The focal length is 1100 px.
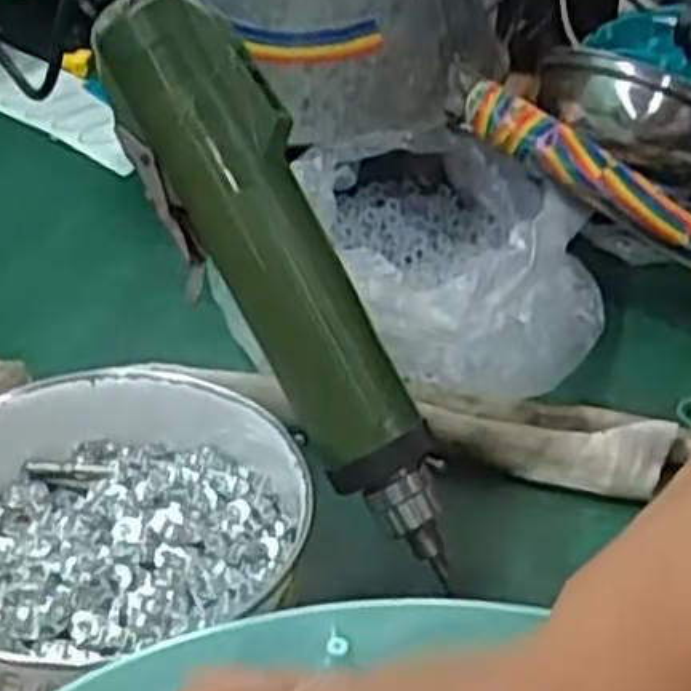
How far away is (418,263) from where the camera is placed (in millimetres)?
573

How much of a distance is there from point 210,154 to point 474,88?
205mm

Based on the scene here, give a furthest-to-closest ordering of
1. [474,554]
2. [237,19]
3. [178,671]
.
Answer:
[237,19] > [474,554] > [178,671]

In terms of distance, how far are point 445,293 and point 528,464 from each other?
0.082 m

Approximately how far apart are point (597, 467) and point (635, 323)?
11.4 centimetres

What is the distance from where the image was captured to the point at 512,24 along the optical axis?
72.5 cm

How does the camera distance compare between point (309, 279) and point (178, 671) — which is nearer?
point (178, 671)

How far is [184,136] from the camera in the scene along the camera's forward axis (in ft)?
1.252

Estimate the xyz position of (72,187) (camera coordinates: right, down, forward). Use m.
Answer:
(-0.153, -0.088, 0.628)

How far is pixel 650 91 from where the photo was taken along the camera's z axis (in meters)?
0.538

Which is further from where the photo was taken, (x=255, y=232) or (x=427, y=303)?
(x=427, y=303)

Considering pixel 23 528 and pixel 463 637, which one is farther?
pixel 23 528

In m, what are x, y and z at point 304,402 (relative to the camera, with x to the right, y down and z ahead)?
(-0.015, 0.021, 0.394)

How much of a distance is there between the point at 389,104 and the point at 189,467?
224 millimetres

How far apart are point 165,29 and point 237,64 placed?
0.027m

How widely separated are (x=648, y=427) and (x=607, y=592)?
0.728ft

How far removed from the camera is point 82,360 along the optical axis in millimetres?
532

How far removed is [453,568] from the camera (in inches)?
16.50

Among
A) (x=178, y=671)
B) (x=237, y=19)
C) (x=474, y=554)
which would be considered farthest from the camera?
(x=237, y=19)

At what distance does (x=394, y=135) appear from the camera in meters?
0.533

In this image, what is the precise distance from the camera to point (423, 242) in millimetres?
587

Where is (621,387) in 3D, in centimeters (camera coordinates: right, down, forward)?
(13.4, 2.1, 53.0)

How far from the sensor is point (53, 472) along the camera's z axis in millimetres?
428
